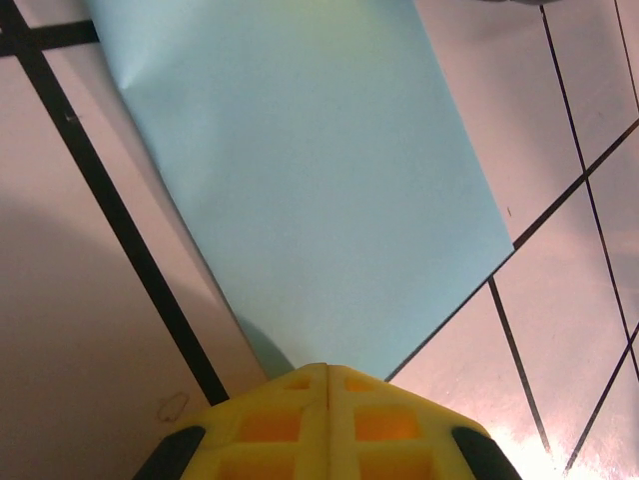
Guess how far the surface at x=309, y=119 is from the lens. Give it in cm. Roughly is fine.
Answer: In camera coordinates, the surface at x=309, y=119 has a depth of 10cm.
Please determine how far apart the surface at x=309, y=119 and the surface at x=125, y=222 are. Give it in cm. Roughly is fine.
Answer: A string stretched from the surface at x=309, y=119 to the surface at x=125, y=222 would measure 5cm.
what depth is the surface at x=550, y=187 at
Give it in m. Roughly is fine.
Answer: The distance from the camera to the surface at x=550, y=187 is 0.17m.
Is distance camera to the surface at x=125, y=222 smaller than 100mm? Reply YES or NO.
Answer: YES.
